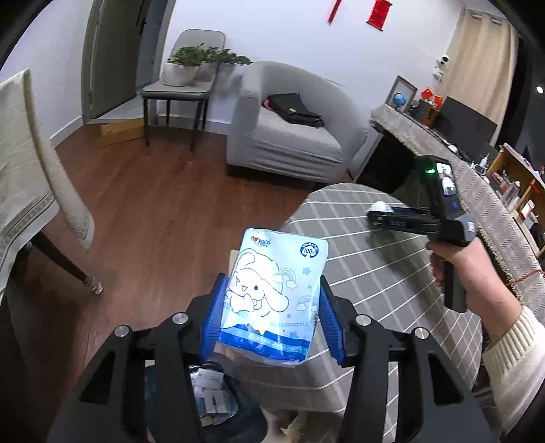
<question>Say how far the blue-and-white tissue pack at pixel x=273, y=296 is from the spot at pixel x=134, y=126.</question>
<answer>1.624 m</answer>
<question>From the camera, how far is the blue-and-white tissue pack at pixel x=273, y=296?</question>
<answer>0.103 m</answer>
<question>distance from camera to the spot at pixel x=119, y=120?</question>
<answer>1.354 m</answer>
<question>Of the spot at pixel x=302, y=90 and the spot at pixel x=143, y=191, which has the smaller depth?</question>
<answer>The spot at pixel x=143, y=191</answer>
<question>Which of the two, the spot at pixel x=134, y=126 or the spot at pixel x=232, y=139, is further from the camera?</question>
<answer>The spot at pixel x=134, y=126</answer>
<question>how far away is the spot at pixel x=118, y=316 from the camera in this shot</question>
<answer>0.517 m</answer>
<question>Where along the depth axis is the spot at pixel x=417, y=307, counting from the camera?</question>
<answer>0.235 m</answer>
